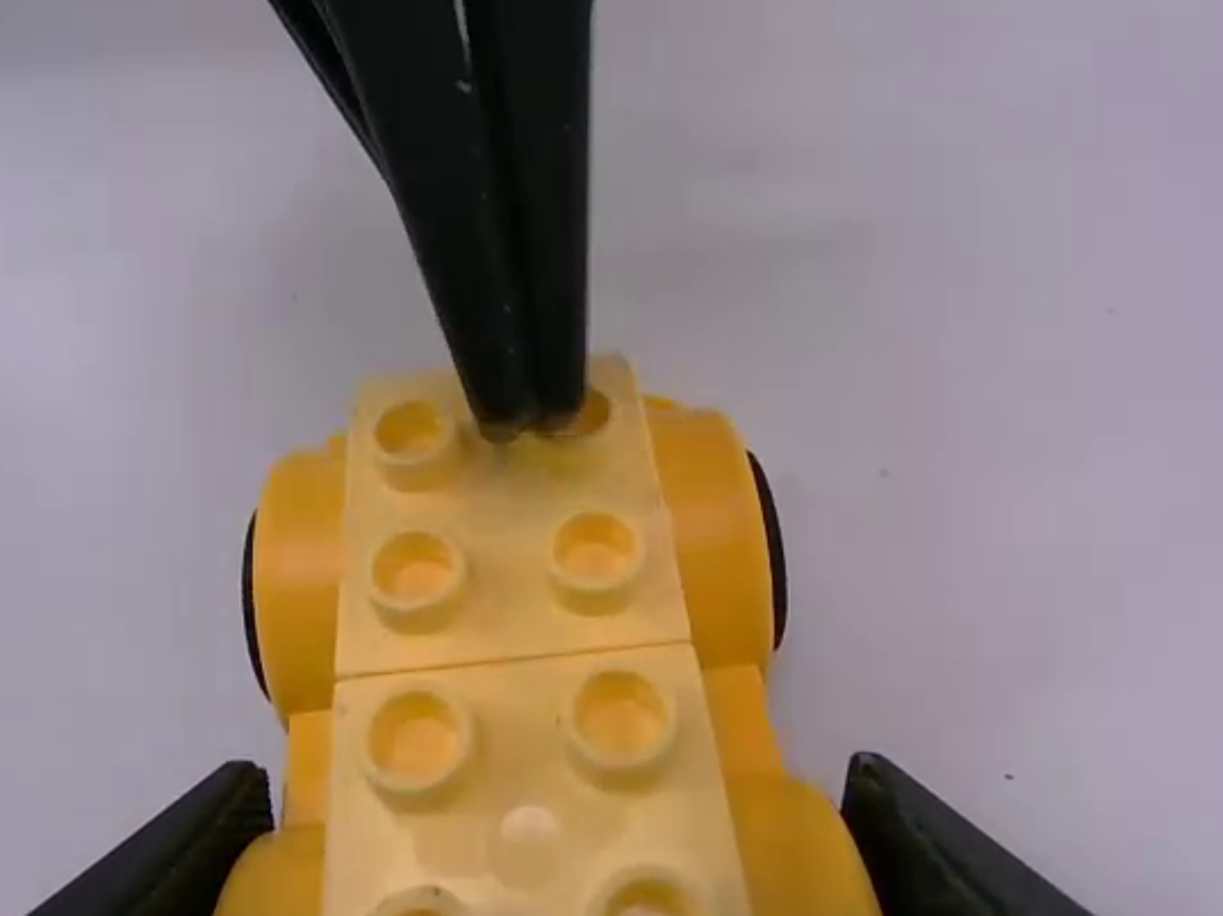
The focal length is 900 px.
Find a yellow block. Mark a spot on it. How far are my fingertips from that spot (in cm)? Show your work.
Where the fingertips would meet: at (553, 809), depth ≈ 9.5 cm
Yellow block: at (531, 846), depth ≈ 6.7 cm
Forward = object depth - fingertip depth = 6.7 - 9.5 = -2.8 cm
Right of the fingertips ≈ -0.2 cm
Down from the fingertips ≈ -0.7 cm
Total distance = √(forward² + right² + down²) = √((-2.8)² + (-0.2)² + (-0.7)²) = 2.9 cm
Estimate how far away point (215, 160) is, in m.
0.202
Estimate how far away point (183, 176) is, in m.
0.199
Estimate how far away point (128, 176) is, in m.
0.200
